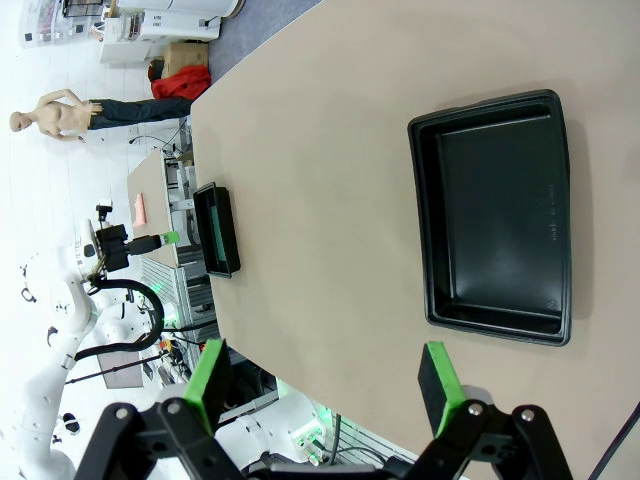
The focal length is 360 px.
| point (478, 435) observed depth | 0.079 meters |
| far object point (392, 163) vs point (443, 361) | Point (392, 163) |
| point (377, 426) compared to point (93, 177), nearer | Point (377, 426) |
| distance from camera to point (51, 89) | 2.288 meters |
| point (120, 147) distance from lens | 2.778 meters |
